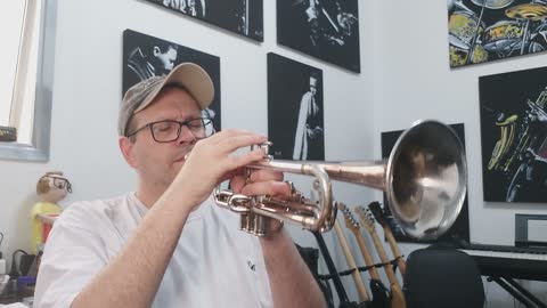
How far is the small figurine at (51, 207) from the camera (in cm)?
160.4
